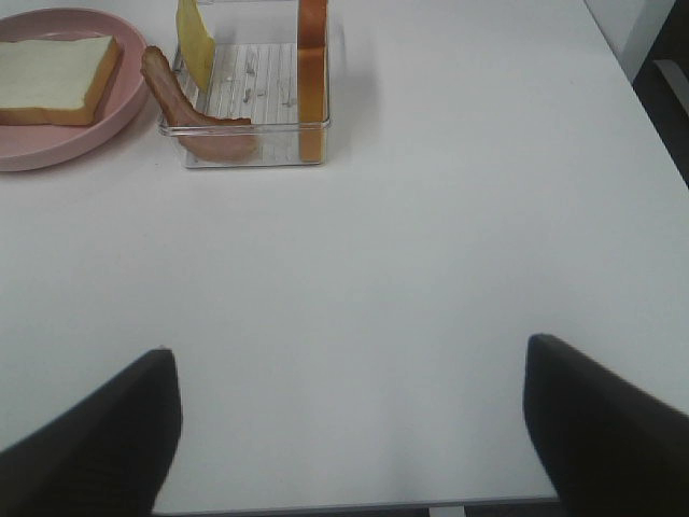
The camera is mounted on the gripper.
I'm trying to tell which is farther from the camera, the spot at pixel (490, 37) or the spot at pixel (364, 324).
The spot at pixel (490, 37).
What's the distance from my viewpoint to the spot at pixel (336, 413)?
About 33.6 cm.
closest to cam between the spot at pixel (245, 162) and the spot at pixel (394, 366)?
The spot at pixel (394, 366).
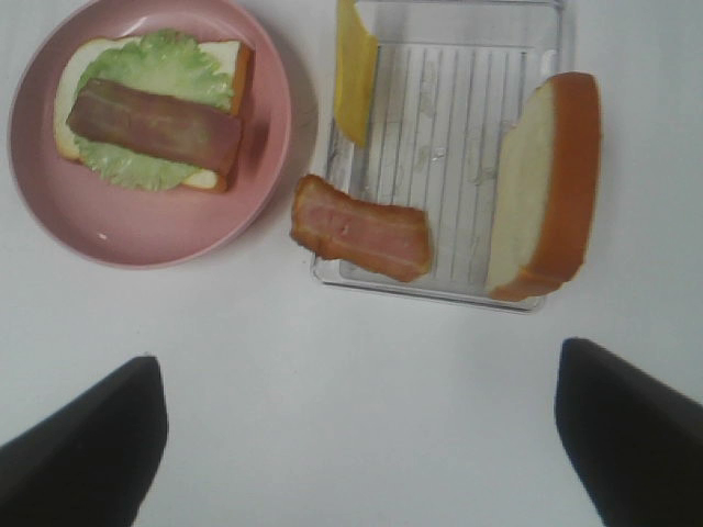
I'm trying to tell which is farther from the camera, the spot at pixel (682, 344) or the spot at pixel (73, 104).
The spot at pixel (73, 104).
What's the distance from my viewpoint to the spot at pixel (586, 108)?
About 22.6 cm.
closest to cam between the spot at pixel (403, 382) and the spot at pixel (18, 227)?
The spot at pixel (403, 382).
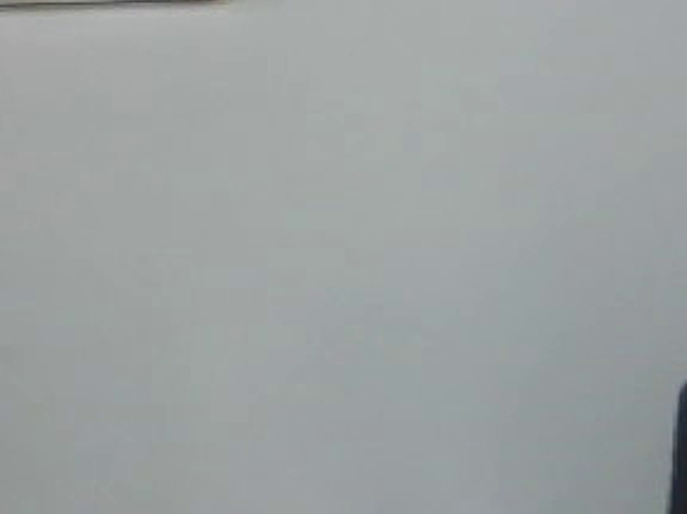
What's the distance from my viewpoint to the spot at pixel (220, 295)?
About 38.4 cm.
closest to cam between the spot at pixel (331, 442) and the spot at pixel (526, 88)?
The spot at pixel (331, 442).
